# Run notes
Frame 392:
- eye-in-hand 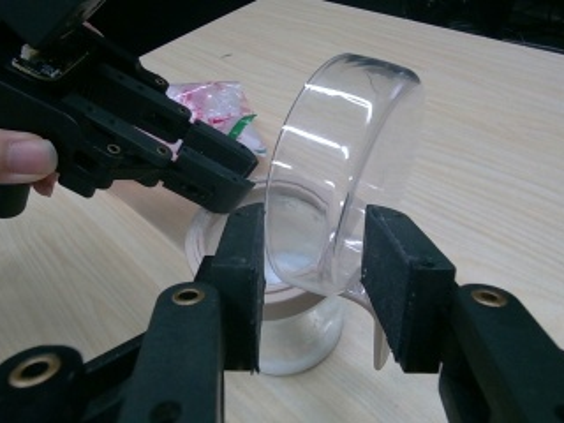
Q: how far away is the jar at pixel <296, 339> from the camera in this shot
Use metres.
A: around 0.239 m
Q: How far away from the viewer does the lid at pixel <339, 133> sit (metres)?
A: around 0.098 m
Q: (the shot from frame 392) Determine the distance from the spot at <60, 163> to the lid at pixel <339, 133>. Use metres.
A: around 0.126 m
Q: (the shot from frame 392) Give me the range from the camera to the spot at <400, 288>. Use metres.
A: around 0.076 m
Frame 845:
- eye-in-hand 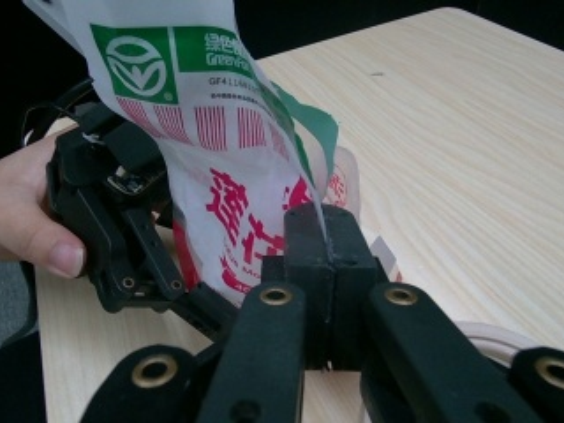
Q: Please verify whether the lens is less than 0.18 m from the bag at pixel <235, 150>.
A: yes
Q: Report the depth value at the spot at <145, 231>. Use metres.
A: around 0.178 m
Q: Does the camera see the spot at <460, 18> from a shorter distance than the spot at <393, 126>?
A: no
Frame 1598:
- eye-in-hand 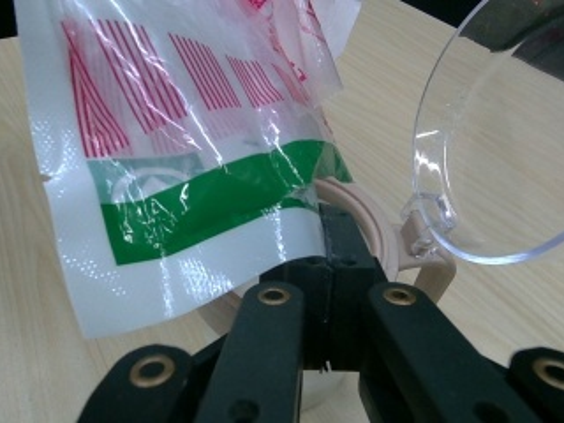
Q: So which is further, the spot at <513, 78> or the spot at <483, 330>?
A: the spot at <483, 330>
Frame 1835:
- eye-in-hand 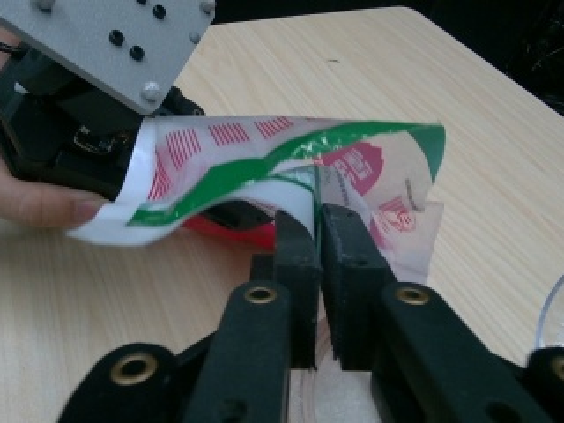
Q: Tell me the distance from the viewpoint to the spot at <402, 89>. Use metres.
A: around 0.435 m
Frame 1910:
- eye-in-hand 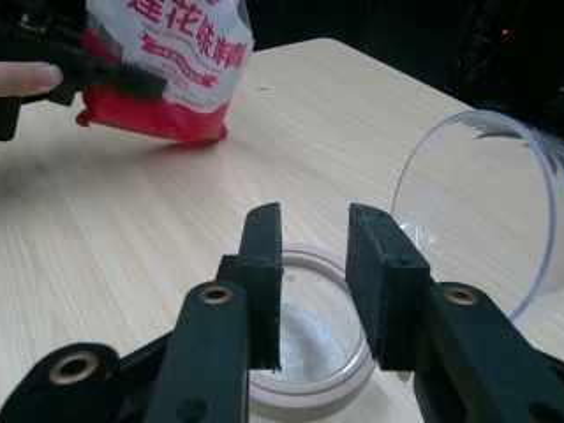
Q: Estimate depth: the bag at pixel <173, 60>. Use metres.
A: around 0.315 m
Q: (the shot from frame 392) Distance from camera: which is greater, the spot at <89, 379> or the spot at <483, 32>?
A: the spot at <483, 32>
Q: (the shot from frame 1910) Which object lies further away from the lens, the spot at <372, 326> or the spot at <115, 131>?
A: the spot at <115, 131>
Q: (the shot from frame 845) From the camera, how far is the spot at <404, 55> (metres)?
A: around 0.467 m
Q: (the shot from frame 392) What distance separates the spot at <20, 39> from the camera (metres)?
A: around 0.159 m
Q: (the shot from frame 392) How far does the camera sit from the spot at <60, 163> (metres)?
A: around 0.162 m
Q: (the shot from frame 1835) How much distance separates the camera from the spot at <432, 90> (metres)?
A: around 0.443 m
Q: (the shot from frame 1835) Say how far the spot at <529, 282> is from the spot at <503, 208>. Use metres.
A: around 0.074 m
